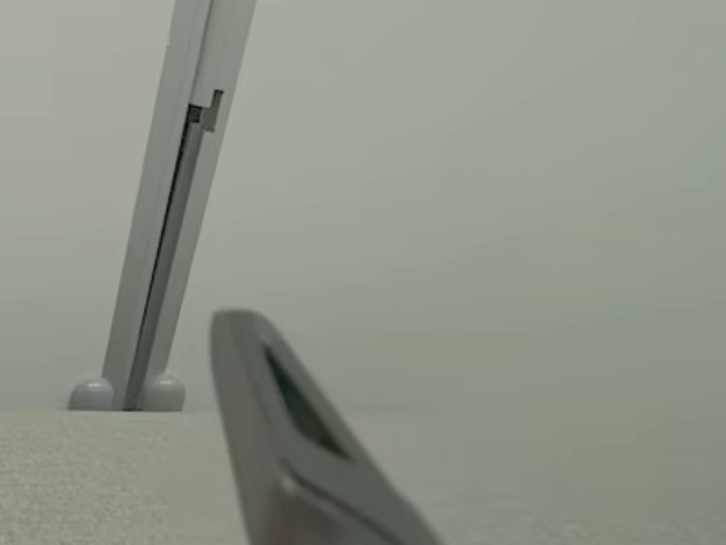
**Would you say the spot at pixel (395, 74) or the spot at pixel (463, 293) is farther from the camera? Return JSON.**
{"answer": "spot at pixel (463, 293)"}

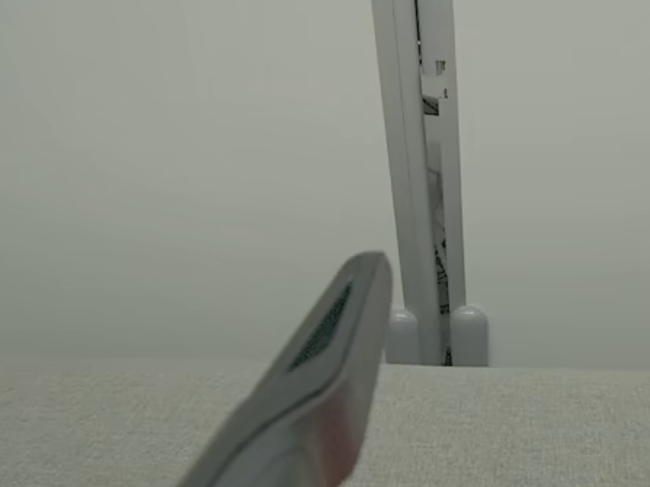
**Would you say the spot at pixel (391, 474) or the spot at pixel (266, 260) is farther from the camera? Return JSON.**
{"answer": "spot at pixel (266, 260)"}

